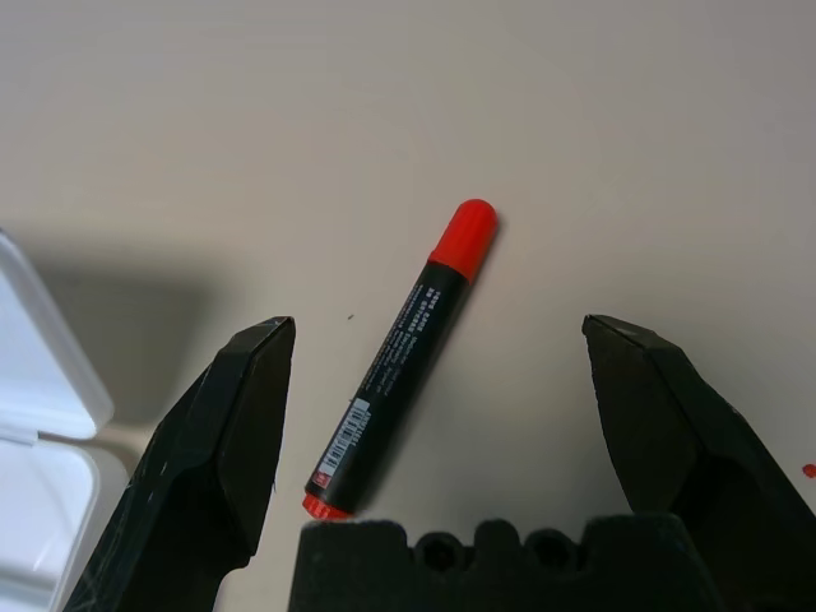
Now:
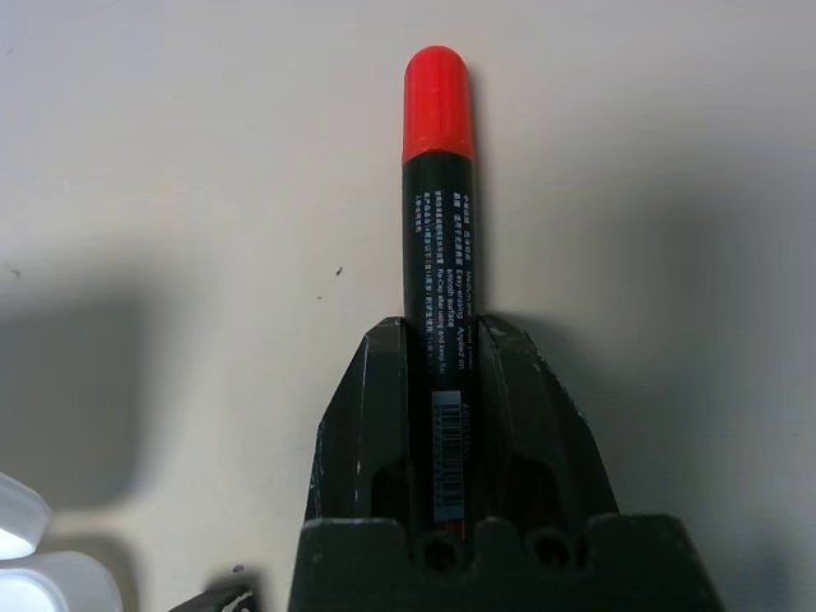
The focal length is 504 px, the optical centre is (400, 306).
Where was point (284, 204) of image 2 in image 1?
[324, 256]
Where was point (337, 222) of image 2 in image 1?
[356, 279]
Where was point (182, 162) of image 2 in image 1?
[263, 205]
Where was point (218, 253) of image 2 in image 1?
[269, 276]
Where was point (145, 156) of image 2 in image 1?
[238, 193]
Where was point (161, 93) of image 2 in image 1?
[262, 153]
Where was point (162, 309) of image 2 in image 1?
[218, 303]
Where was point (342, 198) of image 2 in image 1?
[365, 264]
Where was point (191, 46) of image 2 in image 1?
[293, 127]
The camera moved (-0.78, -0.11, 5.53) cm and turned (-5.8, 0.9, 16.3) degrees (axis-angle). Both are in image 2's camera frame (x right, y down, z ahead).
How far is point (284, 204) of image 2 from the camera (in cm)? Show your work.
Match in image 1: (324, 256)
Lens distortion: small
Without the rotation = (324, 256) rotated by (5.8, -0.9, -16.3) degrees = (296, 229)
Disparity in y = 229 − 204 = 25 px
Pixels from centre = 229 − 306 = -77 px
Depth = (focal length × move down − pixels from centre × move ahead) / disparity = (504 × (-0.11) − (-77) × 5.53) / 25 = (-55.44 − (-425.81)) / 25 = 370.37 / 25 = 14.8 cm
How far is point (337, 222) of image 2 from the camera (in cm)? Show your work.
Match in image 1: (356, 279)
Lens distortion: small
Without the rotation = (356, 279) rotated by (5.8, -0.9, -16.3) degrees = (335, 243)
Disparity in y = 243 − 222 = 21 px
Pixels from centre = 243 − 306 = -63 px
Depth = (focal length × move down − pixels from centre × move ahead) / disparity = (504 × (-0.11) − (-63) × 5.53) / 21 = (-55.44 − (-348.39)) / 21 = 292.95 / 21 = 13.9 cm
